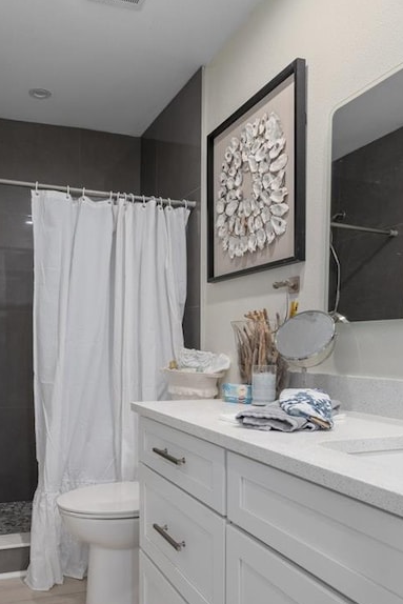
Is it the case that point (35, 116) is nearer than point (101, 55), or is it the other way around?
point (101, 55)

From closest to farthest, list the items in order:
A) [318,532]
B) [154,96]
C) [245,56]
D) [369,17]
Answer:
[318,532] < [369,17] < [245,56] < [154,96]

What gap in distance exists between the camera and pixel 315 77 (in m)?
2.08

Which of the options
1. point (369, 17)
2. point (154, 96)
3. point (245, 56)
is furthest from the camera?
point (154, 96)

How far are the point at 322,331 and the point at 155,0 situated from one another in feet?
4.91

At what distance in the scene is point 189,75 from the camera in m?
3.08

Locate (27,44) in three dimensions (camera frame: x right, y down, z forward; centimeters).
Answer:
(-80, -118, 275)

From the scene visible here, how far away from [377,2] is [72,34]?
142 cm

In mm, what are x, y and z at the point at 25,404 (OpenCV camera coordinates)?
(-1070, 624, 3670)

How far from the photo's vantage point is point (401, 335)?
169cm

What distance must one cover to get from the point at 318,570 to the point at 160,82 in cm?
269

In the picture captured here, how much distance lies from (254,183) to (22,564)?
1972 mm

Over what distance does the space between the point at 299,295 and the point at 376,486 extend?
4.22ft

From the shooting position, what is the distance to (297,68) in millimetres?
2134

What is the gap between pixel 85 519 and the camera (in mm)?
2328

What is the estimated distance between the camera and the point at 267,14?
2.40 metres

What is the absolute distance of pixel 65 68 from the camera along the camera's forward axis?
3.00 m

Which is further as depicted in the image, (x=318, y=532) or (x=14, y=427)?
(x=14, y=427)

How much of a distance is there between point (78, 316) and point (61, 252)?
0.31m

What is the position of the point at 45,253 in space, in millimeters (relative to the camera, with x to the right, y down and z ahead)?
(-722, -226, 2793)

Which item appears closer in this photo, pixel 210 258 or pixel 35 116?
pixel 210 258

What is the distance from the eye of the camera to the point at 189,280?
305 cm

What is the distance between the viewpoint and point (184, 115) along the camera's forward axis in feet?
10.5
